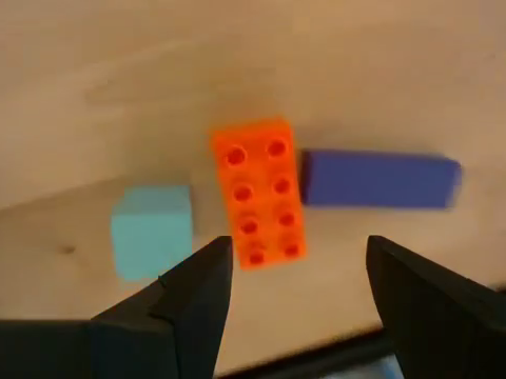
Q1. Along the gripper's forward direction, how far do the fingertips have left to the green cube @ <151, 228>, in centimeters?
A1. 4.3 centimeters.

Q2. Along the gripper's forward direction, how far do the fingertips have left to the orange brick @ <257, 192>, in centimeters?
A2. 5.7 centimeters.

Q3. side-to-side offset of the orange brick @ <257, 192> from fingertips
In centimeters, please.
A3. Left 1.3 centimeters.

